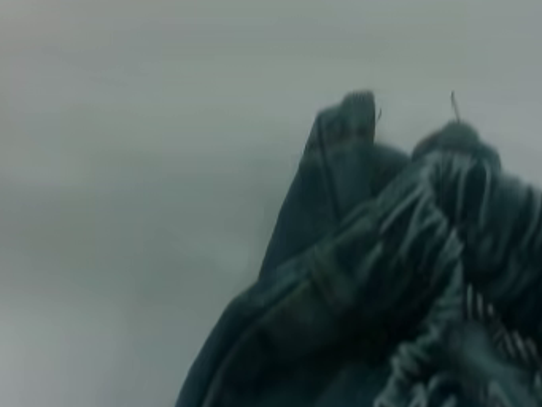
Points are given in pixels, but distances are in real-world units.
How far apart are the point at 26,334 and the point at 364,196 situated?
4.59 inches

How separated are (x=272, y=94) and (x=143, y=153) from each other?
5.7 centimetres

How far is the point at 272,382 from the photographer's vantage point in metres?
0.28

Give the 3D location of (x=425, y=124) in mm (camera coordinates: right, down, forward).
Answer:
(59, -30, 371)

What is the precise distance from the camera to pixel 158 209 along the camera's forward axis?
32.5cm

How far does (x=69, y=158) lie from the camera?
0.33 m

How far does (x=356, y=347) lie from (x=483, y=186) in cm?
6.0

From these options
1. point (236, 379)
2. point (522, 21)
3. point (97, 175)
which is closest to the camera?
point (236, 379)

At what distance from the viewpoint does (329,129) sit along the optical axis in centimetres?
32.4

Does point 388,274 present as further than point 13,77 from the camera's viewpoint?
No

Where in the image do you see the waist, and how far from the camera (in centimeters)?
(518, 341), 28.0 centimeters

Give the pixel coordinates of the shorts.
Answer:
[455, 404]

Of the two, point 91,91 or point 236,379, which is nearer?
point 236,379

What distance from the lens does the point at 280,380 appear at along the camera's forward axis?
27.7 centimetres

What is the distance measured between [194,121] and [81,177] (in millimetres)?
47

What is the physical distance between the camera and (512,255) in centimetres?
28.2

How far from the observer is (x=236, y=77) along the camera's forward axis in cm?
36.3

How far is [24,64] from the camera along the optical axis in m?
0.34

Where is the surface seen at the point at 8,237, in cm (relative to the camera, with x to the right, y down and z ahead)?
(-8.4, 1.1, 30.8)
